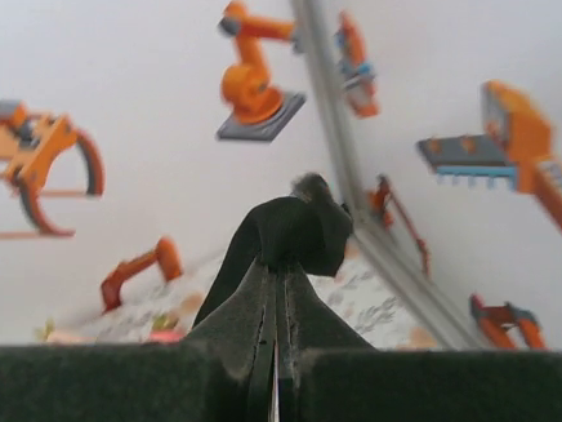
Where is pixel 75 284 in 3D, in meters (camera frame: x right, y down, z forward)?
(-0.326, 0.116, 0.806)

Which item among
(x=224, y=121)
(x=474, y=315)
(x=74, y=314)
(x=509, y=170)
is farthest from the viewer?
(x=74, y=314)

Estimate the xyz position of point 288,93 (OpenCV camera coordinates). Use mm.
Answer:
(11, -178, 764)

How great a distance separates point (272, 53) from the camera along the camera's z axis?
28.36 inches

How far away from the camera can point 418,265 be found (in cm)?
77.5

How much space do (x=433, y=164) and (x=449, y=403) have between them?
58.5 cm

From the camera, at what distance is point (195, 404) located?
35 mm

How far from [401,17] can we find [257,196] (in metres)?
0.412

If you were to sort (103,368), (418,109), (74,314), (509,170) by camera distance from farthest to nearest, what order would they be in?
(74,314)
(418,109)
(509,170)
(103,368)

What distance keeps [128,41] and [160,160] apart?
177 millimetres

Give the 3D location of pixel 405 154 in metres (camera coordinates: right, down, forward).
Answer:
(0.160, -0.073, 0.649)

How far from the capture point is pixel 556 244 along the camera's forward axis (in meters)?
0.442

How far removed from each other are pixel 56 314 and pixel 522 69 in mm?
754

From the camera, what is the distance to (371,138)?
0.729 m

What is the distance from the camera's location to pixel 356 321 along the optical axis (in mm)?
694

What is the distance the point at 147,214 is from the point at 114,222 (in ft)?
0.167

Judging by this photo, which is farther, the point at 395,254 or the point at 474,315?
the point at 395,254

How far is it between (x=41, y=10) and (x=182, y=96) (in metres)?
0.200

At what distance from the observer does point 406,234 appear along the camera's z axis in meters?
0.777

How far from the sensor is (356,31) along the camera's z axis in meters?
0.617

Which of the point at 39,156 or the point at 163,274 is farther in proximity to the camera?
the point at 163,274

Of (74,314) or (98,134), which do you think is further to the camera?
(74,314)

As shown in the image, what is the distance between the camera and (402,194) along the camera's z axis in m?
0.720
